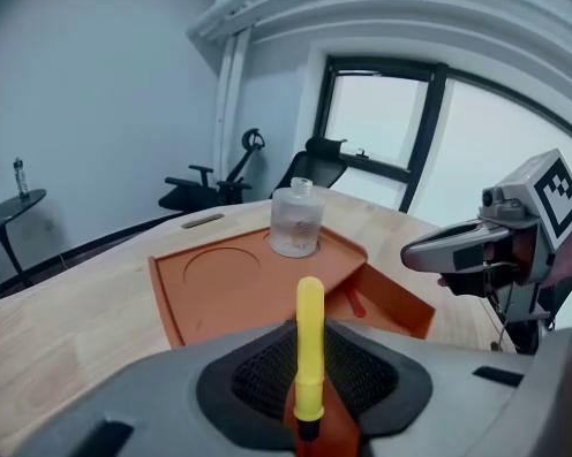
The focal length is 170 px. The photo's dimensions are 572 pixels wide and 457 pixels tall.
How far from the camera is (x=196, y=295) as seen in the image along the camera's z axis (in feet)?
0.474

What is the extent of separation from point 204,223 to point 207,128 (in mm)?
1798

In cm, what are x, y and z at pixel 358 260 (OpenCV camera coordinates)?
(9.9, 4.4, 22.4)

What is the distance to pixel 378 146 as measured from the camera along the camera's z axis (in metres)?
1.202

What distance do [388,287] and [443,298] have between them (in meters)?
0.181

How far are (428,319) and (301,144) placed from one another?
58.26 inches

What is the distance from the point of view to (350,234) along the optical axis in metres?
0.457

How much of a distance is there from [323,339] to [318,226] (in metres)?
0.138

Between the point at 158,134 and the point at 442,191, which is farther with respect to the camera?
the point at 158,134

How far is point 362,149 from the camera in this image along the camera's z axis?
1.290 m

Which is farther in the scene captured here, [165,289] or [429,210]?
[429,210]

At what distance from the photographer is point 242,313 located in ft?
0.443

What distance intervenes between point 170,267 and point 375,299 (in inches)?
10.75

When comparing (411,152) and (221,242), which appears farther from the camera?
(411,152)

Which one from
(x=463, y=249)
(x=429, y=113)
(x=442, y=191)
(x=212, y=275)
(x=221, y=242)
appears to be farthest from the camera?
(x=442, y=191)

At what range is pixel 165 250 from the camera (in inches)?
11.84

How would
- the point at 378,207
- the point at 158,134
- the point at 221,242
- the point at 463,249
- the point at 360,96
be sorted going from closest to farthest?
the point at 463,249, the point at 221,242, the point at 378,207, the point at 360,96, the point at 158,134

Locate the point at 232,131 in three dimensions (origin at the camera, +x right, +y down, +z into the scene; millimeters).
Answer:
(-509, -900, 1497)

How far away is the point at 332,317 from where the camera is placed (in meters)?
0.212

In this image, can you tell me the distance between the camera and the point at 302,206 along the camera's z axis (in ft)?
0.608

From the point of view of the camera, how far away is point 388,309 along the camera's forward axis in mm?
214

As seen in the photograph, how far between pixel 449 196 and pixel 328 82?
1347 mm

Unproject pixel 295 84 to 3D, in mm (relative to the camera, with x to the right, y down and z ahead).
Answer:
(53, -1133, 1152)
